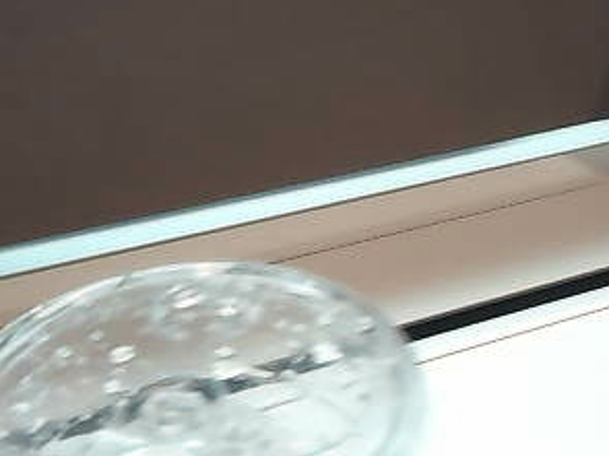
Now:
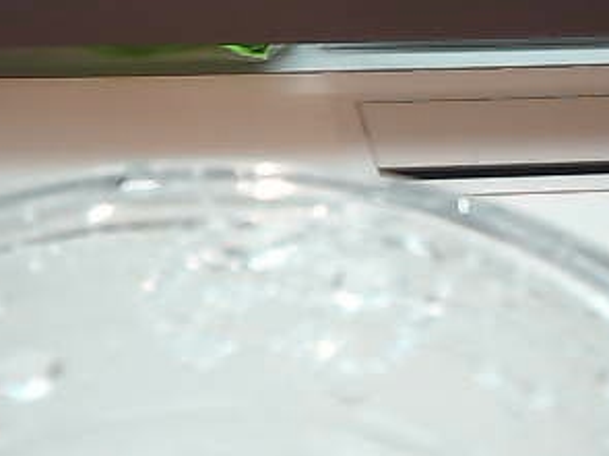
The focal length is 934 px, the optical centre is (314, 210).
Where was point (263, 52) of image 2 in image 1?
out of view
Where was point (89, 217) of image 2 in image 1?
out of view
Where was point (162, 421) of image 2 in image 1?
out of view
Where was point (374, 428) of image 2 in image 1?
out of view
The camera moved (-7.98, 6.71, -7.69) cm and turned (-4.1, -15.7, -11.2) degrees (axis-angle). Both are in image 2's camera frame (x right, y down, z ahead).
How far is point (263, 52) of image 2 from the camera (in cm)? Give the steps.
Same point in image 1: out of view, so can't triangulate
Depth ≈ 56.2 cm
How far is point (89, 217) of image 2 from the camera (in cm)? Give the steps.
Same point in image 1: out of view, so can't triangulate
Depth ≈ 41.4 cm
